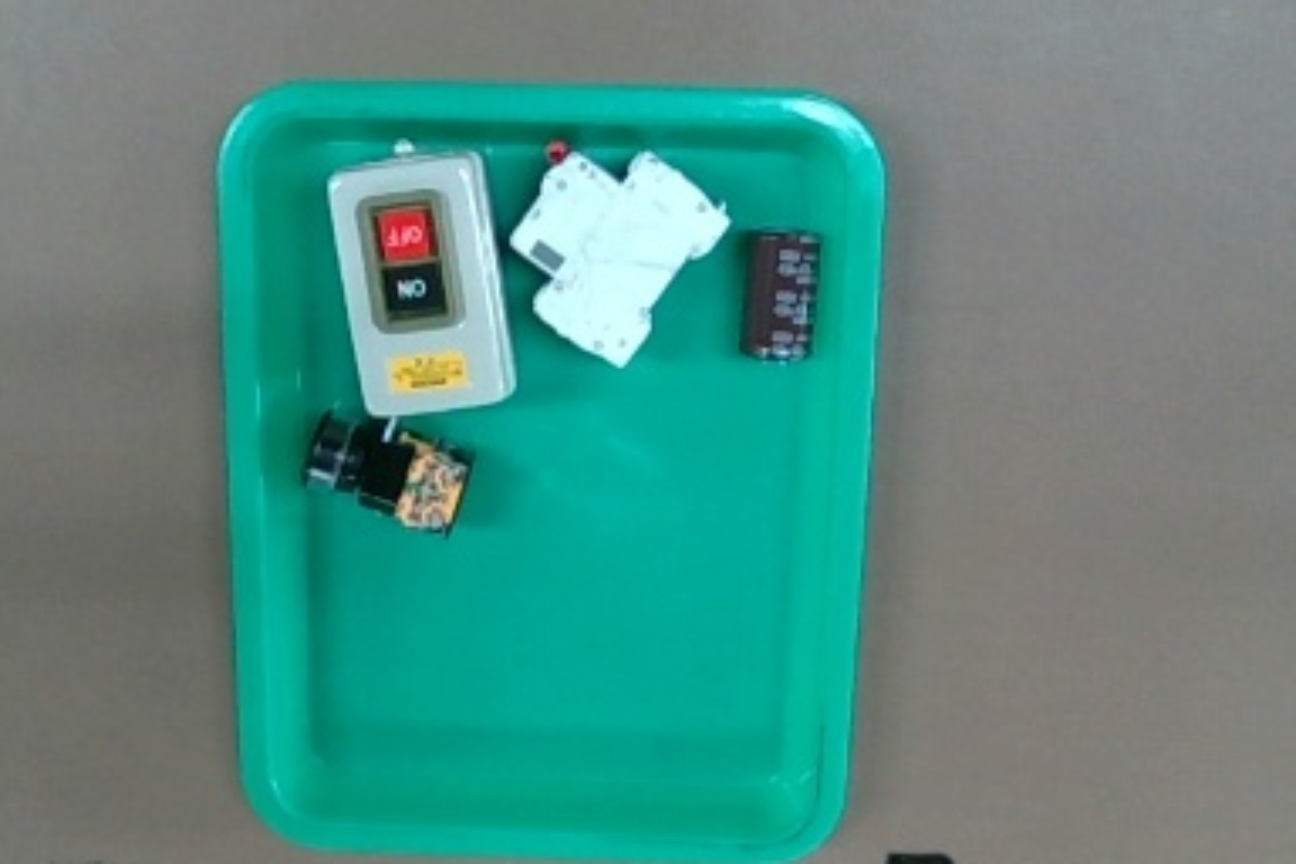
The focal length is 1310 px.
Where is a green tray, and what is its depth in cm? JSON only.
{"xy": [602, 669], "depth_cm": 58.5}
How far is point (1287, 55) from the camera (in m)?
0.520
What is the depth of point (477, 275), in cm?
50.1
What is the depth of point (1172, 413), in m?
0.553
